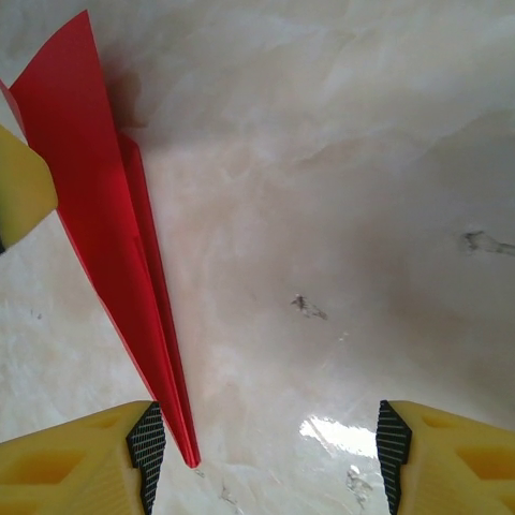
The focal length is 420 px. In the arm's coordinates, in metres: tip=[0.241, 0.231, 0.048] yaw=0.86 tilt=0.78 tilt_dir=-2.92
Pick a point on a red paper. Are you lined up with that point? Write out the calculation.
Red paper: pixel (57, 99)
Where the gripper would land if it went straight down: (352, 380)
Offset right in the image: about -0.125 m
Offset up in the image: about 0.104 m
Image right, in the arm's axes = (cos(yaw), sin(yaw)) = (cos(0.86), sin(0.86)) = (0.652, 0.758)
Image up, in the arm's axes = (-sin(yaw), cos(yaw)) = (-0.758, 0.652)
Move = offset right * image right + offset up * image up = -0.125 * (0.652, 0.758) + 0.104 * (-0.758, 0.652) = (-0.160, -0.027) m
New position = tip + move = (0.241, 0.231) + (-0.160, -0.027) = (0.081, 0.204) m
Distance to move = sqrt((-0.160)^2 + (-0.027)^2) = 0.162 m
Lined up (within 0.02 m)? 0.162 >= 0.02, so no
